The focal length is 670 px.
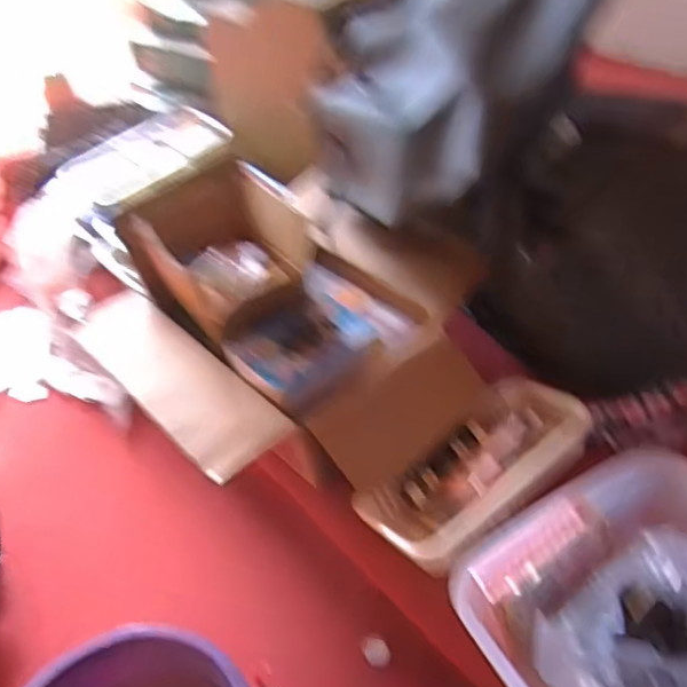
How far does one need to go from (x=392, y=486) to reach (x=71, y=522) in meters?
0.559

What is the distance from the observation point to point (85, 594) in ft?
3.048

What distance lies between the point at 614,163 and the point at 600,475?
1.156 ft

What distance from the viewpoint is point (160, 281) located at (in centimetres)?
83.7

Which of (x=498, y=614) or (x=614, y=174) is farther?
(x=614, y=174)

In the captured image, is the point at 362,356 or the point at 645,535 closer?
the point at 645,535

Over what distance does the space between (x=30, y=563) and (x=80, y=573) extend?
87mm

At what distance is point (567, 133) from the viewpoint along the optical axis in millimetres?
889

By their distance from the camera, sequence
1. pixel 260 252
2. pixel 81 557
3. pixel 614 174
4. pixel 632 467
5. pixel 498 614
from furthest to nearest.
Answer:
pixel 81 557, pixel 260 252, pixel 614 174, pixel 632 467, pixel 498 614

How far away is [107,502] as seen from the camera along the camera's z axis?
103.4cm

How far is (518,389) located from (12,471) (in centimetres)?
81.9

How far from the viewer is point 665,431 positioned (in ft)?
2.520

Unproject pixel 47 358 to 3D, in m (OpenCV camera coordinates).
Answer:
(-0.544, 0.031, 1.247)

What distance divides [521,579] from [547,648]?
72 mm

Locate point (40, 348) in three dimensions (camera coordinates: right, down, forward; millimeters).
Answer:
(-565, 12, 1268)

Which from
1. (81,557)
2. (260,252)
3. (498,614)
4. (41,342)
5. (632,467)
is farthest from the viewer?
(41,342)

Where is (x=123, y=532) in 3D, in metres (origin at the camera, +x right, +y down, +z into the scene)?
(-0.331, 0.286, 0.993)

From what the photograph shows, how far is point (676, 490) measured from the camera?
0.657 meters

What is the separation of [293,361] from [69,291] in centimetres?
58.9

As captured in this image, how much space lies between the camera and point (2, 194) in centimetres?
142.5

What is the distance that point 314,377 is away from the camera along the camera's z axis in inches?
29.05

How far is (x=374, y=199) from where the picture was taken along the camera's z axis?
0.830 metres

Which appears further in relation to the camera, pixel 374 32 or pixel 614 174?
pixel 374 32
